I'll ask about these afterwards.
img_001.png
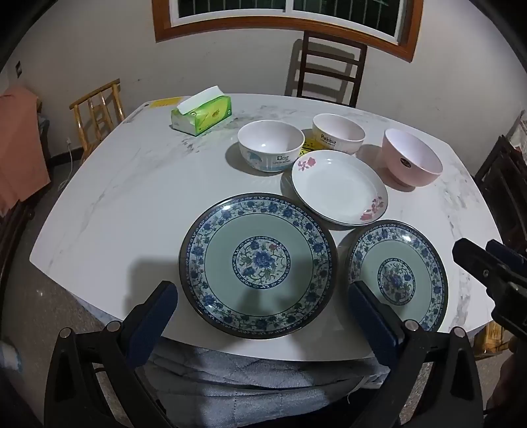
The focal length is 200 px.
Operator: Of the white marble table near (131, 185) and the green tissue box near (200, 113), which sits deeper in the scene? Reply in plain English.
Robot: The green tissue box is deeper.
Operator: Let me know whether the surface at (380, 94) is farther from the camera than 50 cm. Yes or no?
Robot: yes
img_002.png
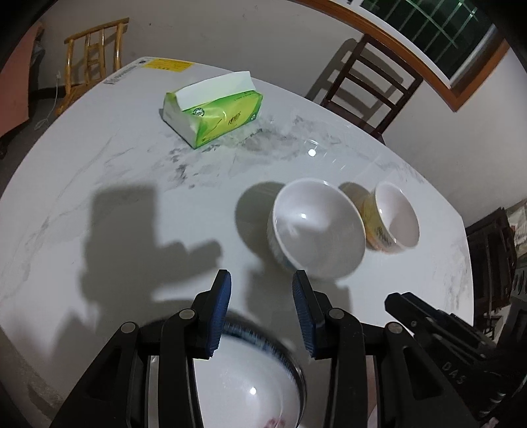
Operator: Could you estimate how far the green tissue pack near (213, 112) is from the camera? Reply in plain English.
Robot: That's 24.0 cm.
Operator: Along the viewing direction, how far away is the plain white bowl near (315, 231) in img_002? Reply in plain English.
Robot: Looks like 26.4 cm.
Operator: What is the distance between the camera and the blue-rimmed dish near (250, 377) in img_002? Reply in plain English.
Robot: The blue-rimmed dish near (250, 377) in img_002 sits about 16.3 cm away.
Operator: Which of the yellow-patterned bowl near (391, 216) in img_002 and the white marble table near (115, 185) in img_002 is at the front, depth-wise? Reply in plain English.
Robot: The white marble table, I think.
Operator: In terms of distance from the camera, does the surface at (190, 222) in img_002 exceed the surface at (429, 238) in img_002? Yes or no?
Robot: no
